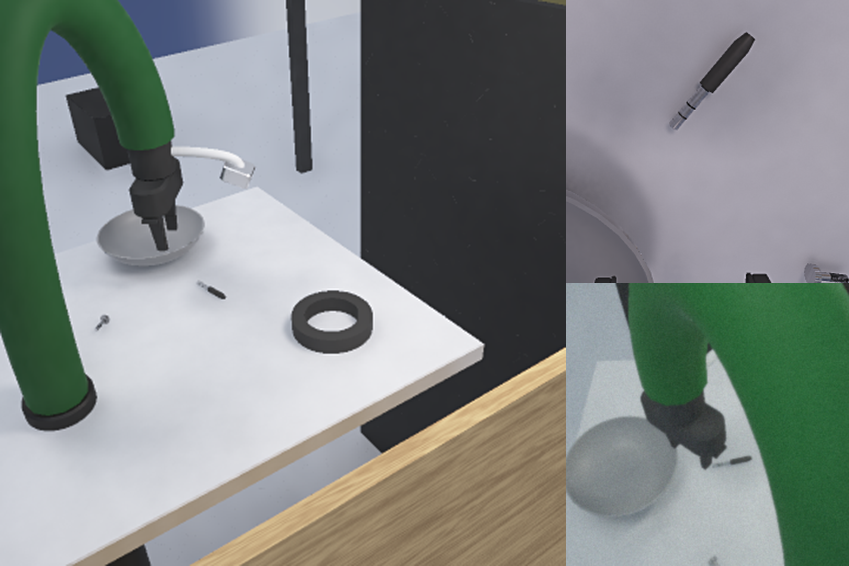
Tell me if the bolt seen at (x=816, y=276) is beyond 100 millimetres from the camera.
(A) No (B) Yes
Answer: B
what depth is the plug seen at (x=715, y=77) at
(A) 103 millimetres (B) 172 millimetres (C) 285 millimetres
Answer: B
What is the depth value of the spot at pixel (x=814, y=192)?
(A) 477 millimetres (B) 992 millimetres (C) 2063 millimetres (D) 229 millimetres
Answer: D
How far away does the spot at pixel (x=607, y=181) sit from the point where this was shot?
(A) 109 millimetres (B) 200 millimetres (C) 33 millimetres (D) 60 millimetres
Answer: B
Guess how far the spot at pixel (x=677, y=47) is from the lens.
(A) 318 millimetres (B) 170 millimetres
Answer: B
